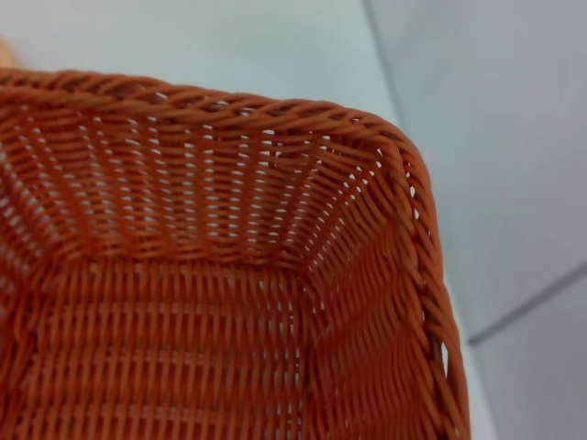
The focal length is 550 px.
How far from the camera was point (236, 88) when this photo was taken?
48.0 centimetres
